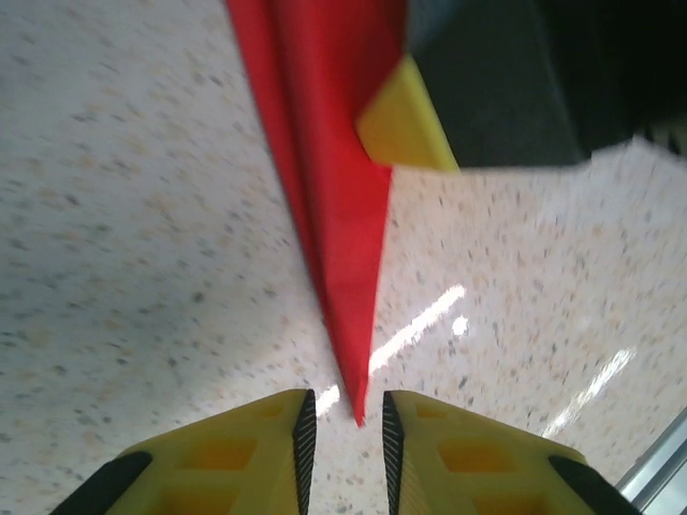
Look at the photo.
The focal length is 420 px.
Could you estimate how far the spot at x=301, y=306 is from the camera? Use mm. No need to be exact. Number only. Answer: 152
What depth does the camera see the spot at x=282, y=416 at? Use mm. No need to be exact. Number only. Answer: 75
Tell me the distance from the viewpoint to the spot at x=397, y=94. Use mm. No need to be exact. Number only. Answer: 122
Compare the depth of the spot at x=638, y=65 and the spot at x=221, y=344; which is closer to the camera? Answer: spot at x=638, y=65
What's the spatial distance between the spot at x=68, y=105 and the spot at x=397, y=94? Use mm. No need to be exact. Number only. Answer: 101
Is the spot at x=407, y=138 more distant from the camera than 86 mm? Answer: Yes.
